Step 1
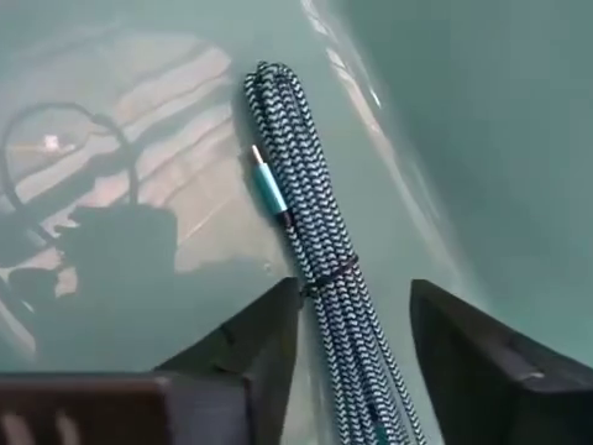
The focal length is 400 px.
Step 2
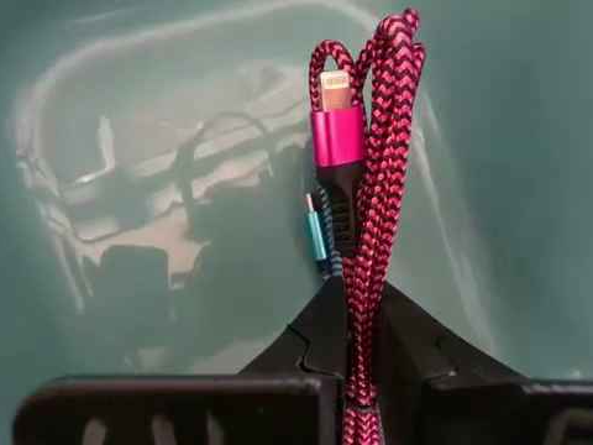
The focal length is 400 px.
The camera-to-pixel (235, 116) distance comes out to 0.15 m.
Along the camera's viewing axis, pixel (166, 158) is 0.15 m out.
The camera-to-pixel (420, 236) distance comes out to 0.17 m.
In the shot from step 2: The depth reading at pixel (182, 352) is 0.15 m.
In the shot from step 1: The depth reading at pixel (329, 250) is 0.13 m.
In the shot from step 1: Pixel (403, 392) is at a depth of 0.15 m.
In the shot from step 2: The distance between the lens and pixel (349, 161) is 0.08 m.
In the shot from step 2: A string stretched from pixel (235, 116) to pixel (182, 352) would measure 0.09 m.
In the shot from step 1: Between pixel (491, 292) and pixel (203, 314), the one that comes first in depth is pixel (203, 314).
